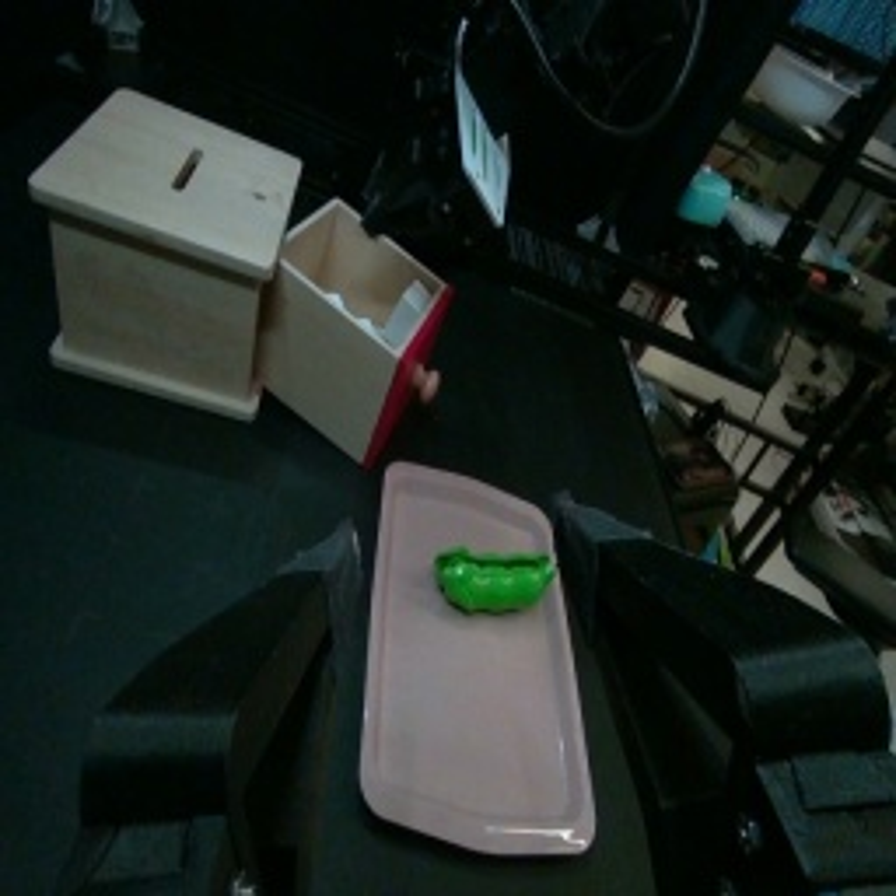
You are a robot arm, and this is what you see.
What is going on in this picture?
A gripper's two dark fingers hover around a tray holding a toy-like pea pod, with a wooden box and its open drawer nearby on a dark table.

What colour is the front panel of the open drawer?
Red

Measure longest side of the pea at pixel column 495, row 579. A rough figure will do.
Probably 85 millimeters.

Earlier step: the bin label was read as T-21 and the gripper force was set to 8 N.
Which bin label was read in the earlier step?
The bin label was read as T-21.

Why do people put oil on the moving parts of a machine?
Oil reduces friction, so the parts move smoothly and wear out more slowly.

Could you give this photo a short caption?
Robot gripper above a tray

